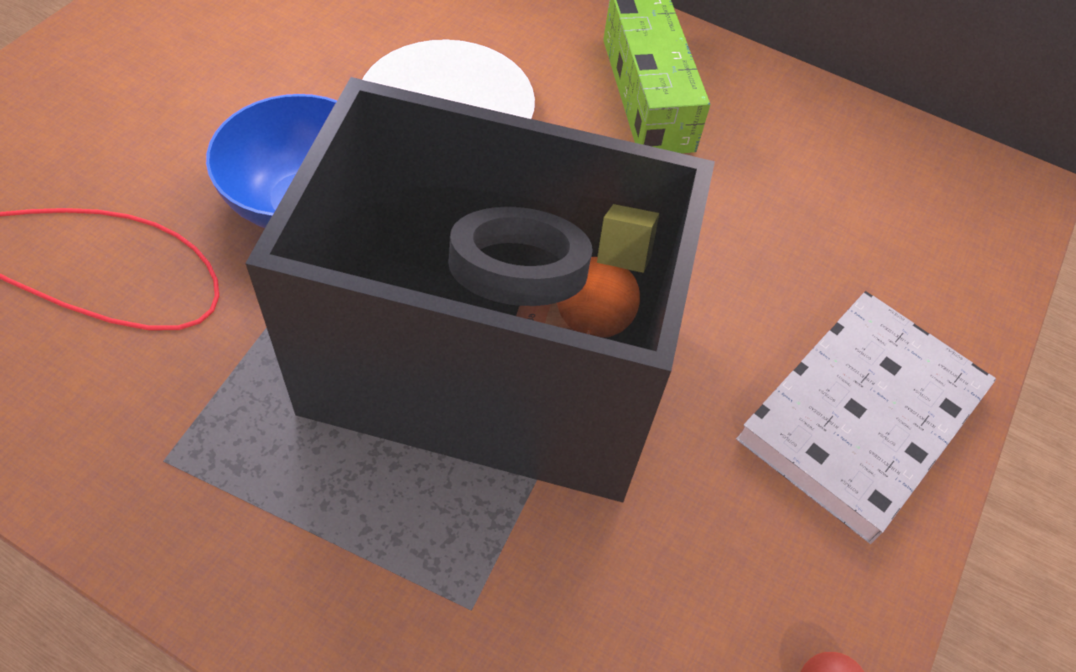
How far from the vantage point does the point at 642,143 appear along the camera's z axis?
997 mm

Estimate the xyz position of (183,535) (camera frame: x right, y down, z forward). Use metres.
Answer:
(-0.290, 0.163, 0.743)

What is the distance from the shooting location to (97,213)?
0.917 metres

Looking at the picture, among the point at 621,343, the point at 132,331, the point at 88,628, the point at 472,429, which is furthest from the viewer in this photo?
the point at 88,628

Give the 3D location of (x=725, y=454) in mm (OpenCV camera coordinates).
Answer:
(168, 106, 817)

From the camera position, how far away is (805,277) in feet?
3.069

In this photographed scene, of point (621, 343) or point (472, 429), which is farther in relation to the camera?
point (472, 429)

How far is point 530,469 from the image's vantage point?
0.776 meters

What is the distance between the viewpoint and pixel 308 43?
3.551ft

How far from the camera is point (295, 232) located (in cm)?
66.8

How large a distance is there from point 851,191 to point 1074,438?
3.669 ft

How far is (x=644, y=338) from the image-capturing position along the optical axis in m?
0.876

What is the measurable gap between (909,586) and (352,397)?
1.609 feet

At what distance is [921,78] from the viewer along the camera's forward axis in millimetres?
1059

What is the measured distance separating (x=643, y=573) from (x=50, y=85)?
83.5cm

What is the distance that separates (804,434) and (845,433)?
3.8cm

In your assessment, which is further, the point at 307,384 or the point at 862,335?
the point at 862,335
